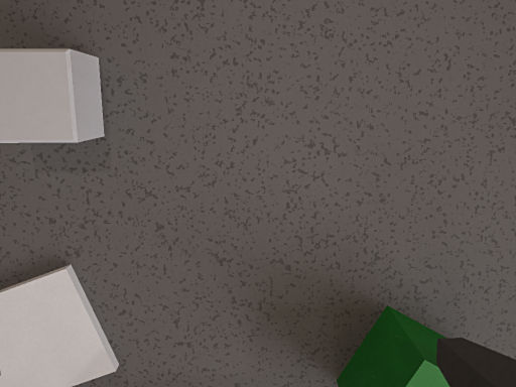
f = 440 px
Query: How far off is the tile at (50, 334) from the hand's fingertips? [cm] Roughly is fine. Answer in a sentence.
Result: Measured at the fingertips, my distance to the tile at (50, 334) is 11 centimeters.
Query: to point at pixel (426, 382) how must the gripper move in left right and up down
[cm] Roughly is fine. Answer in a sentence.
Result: To aim the arm at pixel (426, 382), jog it 7 centimeters to the right and 3 centimeters down.
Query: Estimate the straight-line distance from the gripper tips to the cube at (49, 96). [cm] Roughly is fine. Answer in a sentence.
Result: From the end effector fingertips to the cube at (49, 96) it is 10 centimeters.
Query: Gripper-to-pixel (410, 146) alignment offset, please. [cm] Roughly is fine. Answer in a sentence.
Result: The alignment correction needed for pixel (410, 146) in the tool frame is 7 centimeters to the right and 5 centimeters up.
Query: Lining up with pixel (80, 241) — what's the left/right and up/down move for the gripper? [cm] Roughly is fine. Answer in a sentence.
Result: To center pixel (80, 241) on the tool axis, the gripper moves 6 centimeters to the left and 1 centimeter up.
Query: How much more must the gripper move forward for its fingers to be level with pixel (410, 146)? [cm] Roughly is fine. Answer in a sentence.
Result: The along-axis distance from the fingertips to pixel (410, 146) works out to 8 centimeters.
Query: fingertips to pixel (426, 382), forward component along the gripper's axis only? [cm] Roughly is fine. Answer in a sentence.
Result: The forward distance from the fingertips along the gripper's axis to pixel (426, 382) is 4 centimeters.
